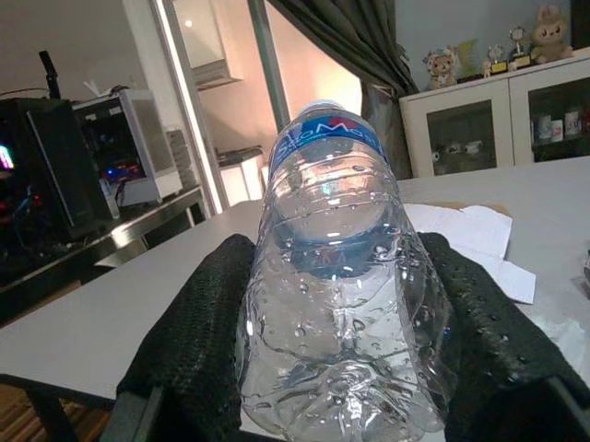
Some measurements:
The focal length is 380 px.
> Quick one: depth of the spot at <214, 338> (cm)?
6.2 cm.
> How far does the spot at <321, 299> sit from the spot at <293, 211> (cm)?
2.7 cm.
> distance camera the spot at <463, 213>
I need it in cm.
40.8 cm.
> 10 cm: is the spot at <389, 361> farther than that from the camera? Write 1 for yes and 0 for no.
0
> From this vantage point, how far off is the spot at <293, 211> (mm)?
96 mm.
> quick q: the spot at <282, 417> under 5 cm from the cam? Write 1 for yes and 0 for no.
0
